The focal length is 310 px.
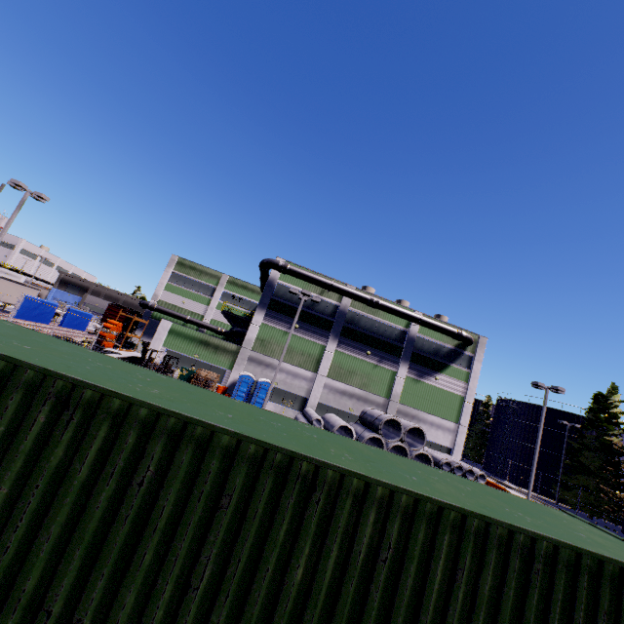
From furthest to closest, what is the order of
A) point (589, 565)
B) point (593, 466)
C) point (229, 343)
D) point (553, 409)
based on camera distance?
point (553, 409)
point (593, 466)
point (229, 343)
point (589, 565)

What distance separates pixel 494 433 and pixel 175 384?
202 ft

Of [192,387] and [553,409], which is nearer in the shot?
[192,387]

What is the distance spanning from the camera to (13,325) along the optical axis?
4.41 metres

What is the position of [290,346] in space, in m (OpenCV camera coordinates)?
(-2.22, 3.51, 31.62)

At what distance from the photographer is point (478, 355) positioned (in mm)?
34375

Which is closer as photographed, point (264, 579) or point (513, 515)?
point (264, 579)

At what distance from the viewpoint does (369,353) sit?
3244 cm

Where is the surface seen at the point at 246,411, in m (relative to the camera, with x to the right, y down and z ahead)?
(-0.86, 1.30, 4.05)

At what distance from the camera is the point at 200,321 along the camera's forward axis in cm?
4494

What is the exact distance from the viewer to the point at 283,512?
273 cm

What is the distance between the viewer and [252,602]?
258 cm

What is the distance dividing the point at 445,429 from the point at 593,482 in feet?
71.3

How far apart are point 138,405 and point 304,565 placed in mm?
1998

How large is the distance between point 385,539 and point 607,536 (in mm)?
3906

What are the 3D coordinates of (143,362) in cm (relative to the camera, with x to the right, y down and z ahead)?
(-1429, 427, 2652)

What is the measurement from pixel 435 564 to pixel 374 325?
31.2 m

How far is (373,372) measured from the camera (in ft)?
107

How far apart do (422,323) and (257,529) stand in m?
32.1

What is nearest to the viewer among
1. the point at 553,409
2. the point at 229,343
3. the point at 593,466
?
the point at 229,343

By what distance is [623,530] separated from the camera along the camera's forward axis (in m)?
33.7

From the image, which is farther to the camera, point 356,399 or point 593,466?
point 593,466

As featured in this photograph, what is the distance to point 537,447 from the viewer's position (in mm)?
24109
